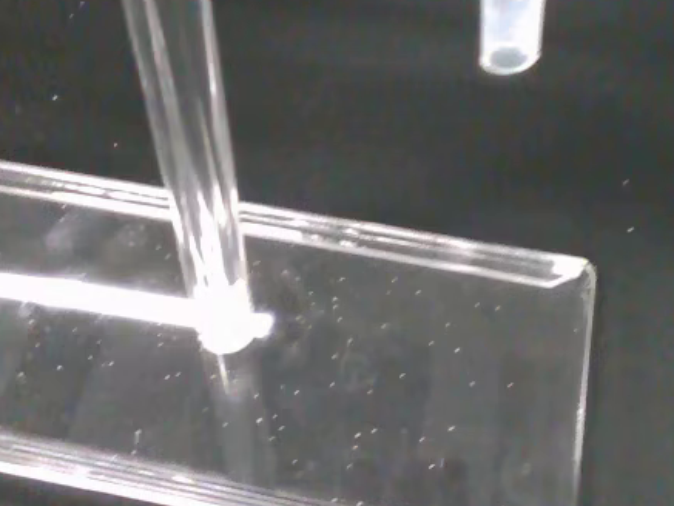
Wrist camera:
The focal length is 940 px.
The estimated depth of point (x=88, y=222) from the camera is 29.0 centimeters.
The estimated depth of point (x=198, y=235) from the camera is 21.1 centimeters.
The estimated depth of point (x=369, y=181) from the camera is 30.7 centimeters.
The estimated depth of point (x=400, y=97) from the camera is 33.3 centimeters.
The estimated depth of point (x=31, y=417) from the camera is 24.8 centimeters.
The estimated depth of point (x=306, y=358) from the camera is 25.6 centimeters.
